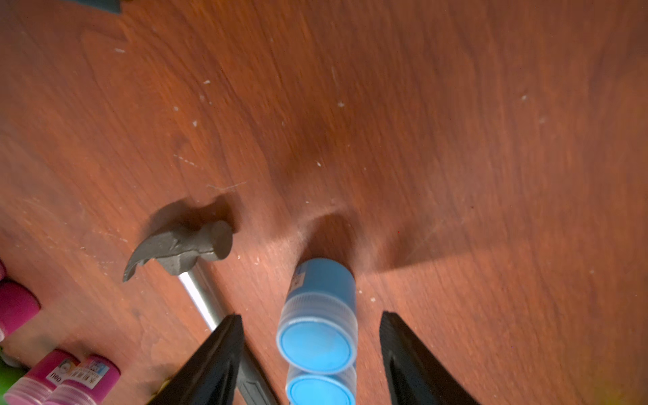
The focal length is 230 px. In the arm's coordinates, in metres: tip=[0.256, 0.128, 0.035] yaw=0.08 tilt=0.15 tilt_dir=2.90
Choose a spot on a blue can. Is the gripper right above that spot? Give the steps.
Blue can: at (320, 284)
Where the gripper would land: (314, 328)
Error right in the image ≈ 0.001 m
Error up in the image ≈ 0.016 m
Image right, in the arm's axes = (cos(yaw), sin(yaw)) = (cos(0.08), sin(0.08)) = (0.997, 0.080)
Image up, in the arm's axes = (-sin(yaw), cos(yaw)) = (-0.080, 0.997)
Move = error right · image right + error up · image up = 0.001 · (0.997, 0.080) + 0.016 · (-0.080, 0.997) = (0.000, 0.016) m
Goal = tip + move = (0.256, 0.128) + (0.000, 0.016) = (0.256, 0.144) m
Length of the move = √(0.000² + 0.016²) = 0.016 m
Lined up (within 0.02 m)? 0.016 < 0.02, so yes
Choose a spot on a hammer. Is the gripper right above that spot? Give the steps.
Hammer: at (182, 249)
Where the gripper would land: (314, 328)
Error right in the image ≈ -0.062 m
Error up in the image ≈ 0.024 m
Image right, in the arm's axes = (cos(yaw), sin(yaw)) = (cos(0.08), sin(0.08)) = (0.997, 0.080)
Image up, in the arm's axes = (-sin(yaw), cos(yaw)) = (-0.080, 0.997)
Move = error right · image right + error up · image up = -0.062 · (0.997, 0.080) + 0.024 · (-0.080, 0.997) = (-0.064, 0.019) m
Goal = tip + move = (0.256, 0.128) + (-0.064, 0.019) = (0.192, 0.147) m
Length of the move = √((-0.064)² + 0.019²) = 0.067 m
Lined up (within 0.02 m)? 0.067 ≥ 0.02, so no
